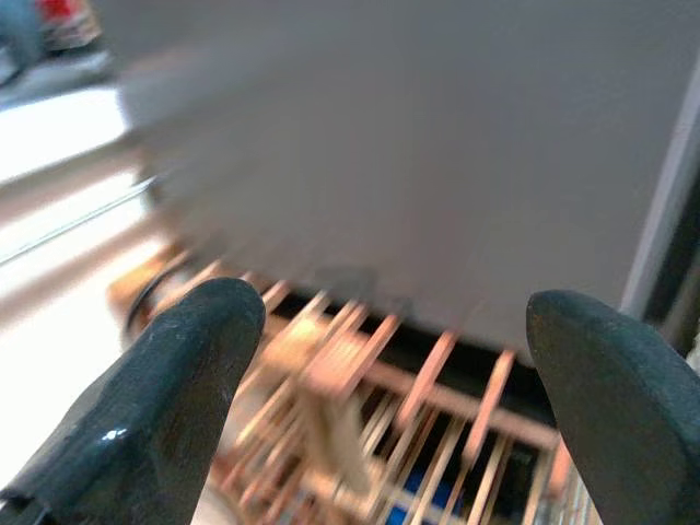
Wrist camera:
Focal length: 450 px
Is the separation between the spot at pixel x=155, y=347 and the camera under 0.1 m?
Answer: yes
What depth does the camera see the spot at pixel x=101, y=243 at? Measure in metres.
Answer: 0.446 m
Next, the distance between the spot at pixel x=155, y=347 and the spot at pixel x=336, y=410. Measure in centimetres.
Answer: 31.3 cm
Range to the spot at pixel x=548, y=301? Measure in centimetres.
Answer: 9.4 cm
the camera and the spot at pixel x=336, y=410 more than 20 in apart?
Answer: no
